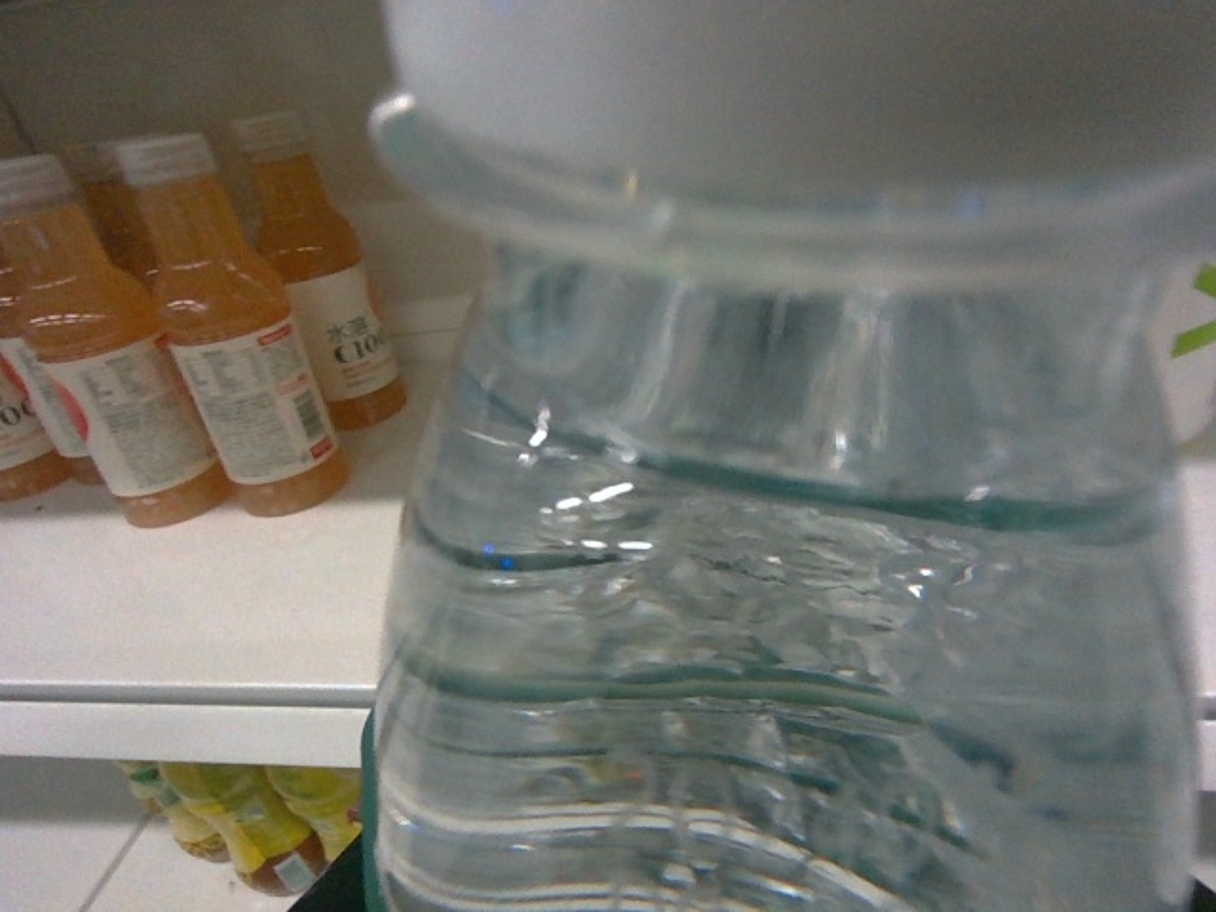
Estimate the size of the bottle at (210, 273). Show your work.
Real size ~ 19.8 cm
Endpoints: (162, 137), (296, 511)
Apparent size = sqrt((296 - 162)**2 + (511 - 137)**2) = 397 px
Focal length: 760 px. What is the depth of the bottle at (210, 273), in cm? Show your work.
Depth = focal length * real size / apparent size = 760 * 19.8 / 397 = 37.9 cm
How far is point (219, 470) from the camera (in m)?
0.450
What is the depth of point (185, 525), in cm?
43.6
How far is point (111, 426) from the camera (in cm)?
40.3
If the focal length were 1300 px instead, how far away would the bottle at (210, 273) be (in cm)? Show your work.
Depth = focal length * real size / apparent size = 1300 * 19.8 / 397 = 64.8 cm
